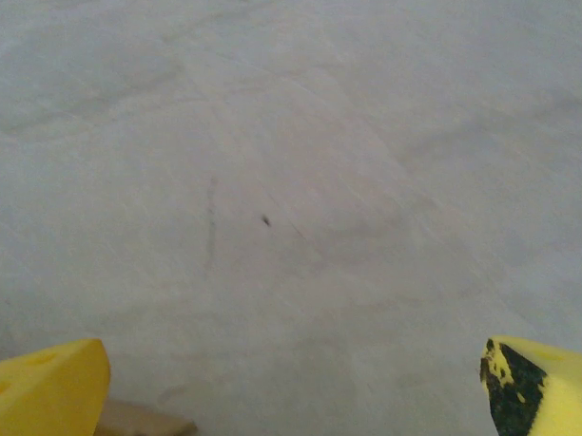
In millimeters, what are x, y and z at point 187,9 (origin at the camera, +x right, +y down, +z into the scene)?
(-56, -114, 201)

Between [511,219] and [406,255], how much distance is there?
45 millimetres

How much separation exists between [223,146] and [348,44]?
83 millimetres

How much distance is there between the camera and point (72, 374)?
80mm

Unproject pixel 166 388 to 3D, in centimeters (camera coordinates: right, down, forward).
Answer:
(-4.4, 6.0, 13.1)

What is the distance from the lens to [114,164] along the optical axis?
0.166 m

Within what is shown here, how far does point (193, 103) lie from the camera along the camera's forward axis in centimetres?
17.7

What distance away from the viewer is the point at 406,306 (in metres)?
0.138

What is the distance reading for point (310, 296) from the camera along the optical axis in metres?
0.141

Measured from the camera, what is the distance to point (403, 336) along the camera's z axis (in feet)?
0.440

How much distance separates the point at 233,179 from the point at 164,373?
0.081m

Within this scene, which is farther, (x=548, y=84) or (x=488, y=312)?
(x=548, y=84)

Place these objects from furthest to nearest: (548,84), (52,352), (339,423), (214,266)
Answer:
(548,84) > (214,266) > (339,423) > (52,352)

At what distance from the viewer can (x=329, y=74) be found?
0.590ft

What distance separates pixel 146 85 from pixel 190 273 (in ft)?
0.327

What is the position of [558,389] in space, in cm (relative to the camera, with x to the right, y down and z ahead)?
(4.9, 3.1, 6.8)

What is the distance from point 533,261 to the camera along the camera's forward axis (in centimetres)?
14.2

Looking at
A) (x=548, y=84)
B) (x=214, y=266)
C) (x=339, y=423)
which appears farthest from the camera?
(x=548, y=84)

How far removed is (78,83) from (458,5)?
19.9cm

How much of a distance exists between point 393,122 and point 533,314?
0.095 meters

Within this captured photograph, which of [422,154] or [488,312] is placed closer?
[488,312]

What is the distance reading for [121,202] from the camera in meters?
0.159
